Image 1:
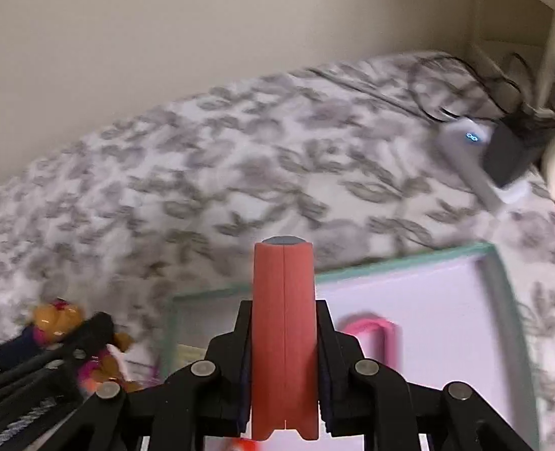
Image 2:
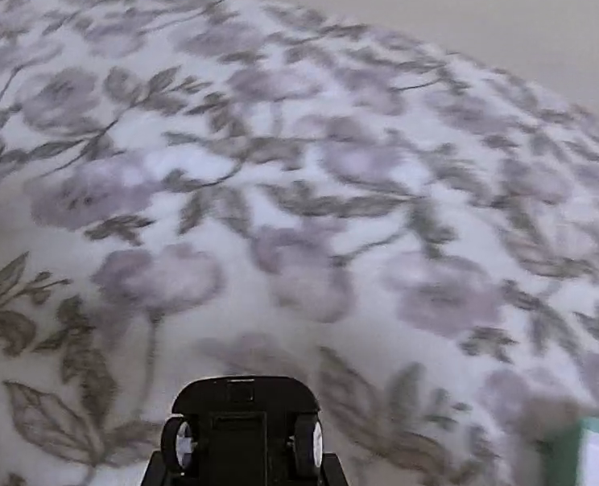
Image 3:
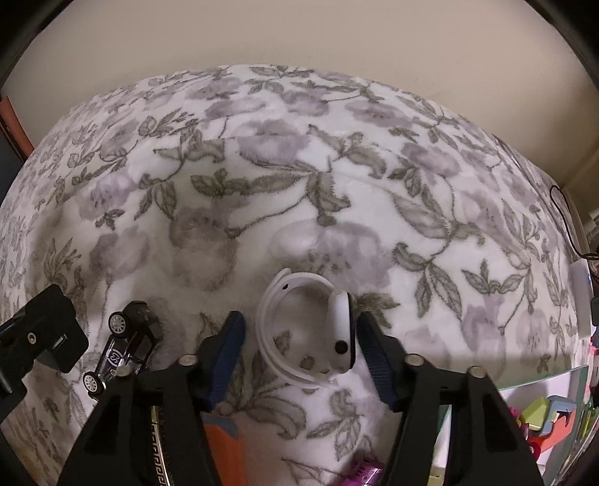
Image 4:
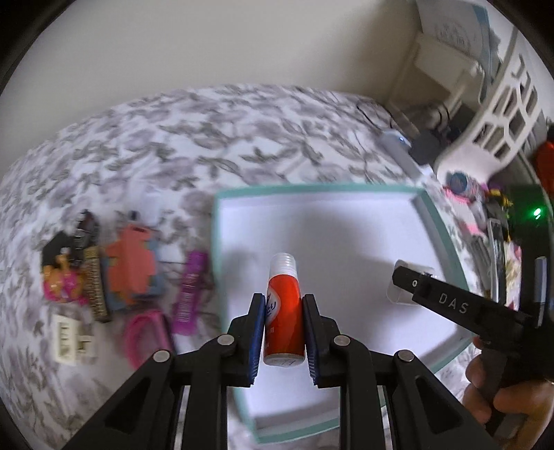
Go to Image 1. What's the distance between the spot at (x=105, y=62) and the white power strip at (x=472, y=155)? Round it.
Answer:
approx 55 cm
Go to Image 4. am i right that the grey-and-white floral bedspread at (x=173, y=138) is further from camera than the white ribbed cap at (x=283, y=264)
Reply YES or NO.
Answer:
YES.
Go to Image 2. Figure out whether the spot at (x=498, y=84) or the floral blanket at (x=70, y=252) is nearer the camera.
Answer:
The floral blanket at (x=70, y=252) is closer.
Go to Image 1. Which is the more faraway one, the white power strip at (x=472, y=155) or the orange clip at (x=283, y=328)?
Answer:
It's the white power strip.
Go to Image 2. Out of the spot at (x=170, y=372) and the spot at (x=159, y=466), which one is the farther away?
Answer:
the spot at (x=170, y=372)
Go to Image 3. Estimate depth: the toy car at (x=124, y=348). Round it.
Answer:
I'd say 8 cm.
